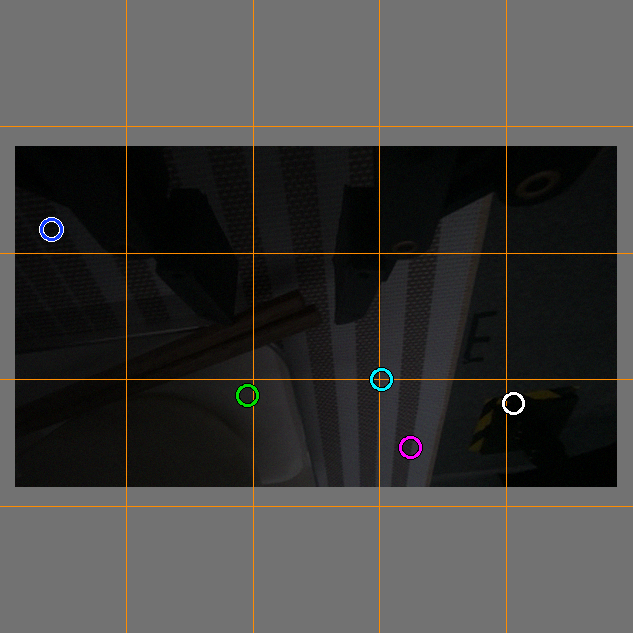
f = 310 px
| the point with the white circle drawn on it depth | 111.4 cm |
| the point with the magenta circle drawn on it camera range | 19.6 cm |
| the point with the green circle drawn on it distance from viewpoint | 15.7 cm |
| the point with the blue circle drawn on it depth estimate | 11.0 cm |
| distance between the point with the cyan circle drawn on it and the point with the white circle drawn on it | 121.2 cm |
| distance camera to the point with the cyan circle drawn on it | 16.0 cm |
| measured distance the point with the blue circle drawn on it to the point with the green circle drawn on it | 10.5 cm |
